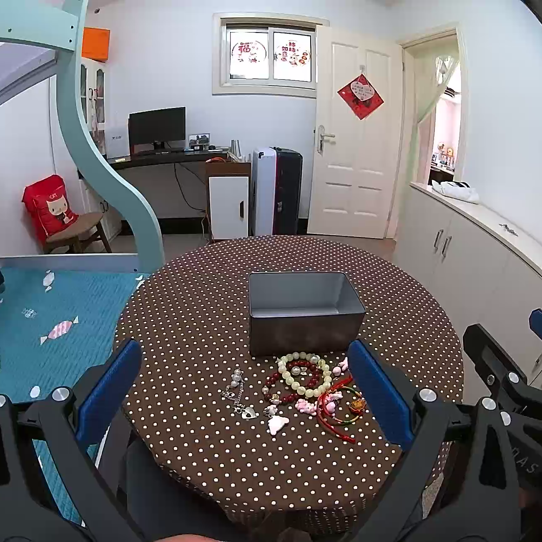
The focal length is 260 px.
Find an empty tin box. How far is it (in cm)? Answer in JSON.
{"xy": [304, 329], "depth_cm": 29.7}
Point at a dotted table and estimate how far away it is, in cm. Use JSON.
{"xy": [204, 317], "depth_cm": 38.1}
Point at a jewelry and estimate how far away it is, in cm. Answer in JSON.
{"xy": [299, 388], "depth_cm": 26.1}
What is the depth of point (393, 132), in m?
1.828
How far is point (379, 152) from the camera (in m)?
1.946
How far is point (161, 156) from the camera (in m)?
1.725
